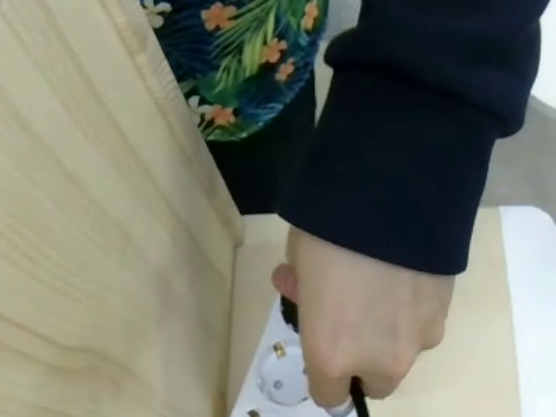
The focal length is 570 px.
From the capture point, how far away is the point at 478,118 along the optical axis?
216 millimetres

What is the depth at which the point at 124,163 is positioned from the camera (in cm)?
21.6

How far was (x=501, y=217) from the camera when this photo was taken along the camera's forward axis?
371 millimetres

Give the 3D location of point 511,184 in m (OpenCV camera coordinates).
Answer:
(0.613, -0.076, 1.410)

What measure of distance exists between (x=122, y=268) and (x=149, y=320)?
3.3 centimetres

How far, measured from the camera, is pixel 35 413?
0.14 m

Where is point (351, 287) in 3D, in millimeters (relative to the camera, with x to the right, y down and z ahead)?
(30, 33, 231)

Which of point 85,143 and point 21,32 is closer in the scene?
point 21,32

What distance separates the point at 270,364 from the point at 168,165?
0.13 metres

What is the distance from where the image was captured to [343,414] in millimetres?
292

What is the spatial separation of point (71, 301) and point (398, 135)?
0.14 metres

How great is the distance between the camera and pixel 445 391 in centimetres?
32.3

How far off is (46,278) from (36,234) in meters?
0.01

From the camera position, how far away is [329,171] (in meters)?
0.23

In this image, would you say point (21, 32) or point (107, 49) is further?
point (107, 49)

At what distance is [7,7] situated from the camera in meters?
0.13

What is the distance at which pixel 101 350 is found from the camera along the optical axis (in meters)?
0.19

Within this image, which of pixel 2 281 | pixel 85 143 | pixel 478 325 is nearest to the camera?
pixel 2 281

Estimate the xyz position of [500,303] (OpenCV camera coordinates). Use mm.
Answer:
(144, 59, 343)

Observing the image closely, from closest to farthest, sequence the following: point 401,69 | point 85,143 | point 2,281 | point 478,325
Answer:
point 2,281, point 85,143, point 401,69, point 478,325

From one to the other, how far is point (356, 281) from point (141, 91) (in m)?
0.12

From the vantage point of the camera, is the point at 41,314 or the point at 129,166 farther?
the point at 129,166

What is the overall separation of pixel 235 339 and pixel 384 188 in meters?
0.18
